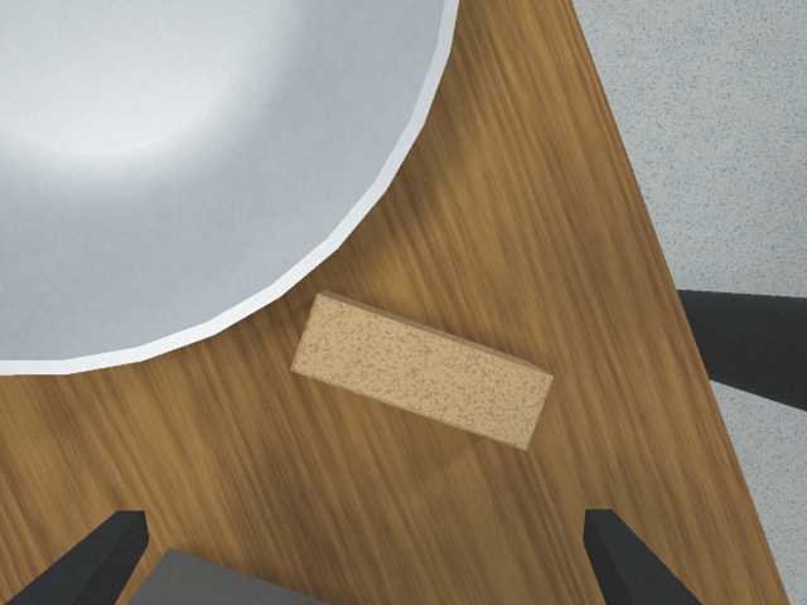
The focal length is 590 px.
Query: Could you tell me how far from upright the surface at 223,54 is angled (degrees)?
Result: approximately 90°
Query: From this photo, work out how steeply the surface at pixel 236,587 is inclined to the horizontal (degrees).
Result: approximately 90°
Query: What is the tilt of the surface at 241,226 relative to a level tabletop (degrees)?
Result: approximately 40°
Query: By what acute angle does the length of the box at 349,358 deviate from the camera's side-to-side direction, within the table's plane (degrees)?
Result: approximately 20°
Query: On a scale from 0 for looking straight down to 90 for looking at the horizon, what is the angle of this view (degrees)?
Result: approximately 4°
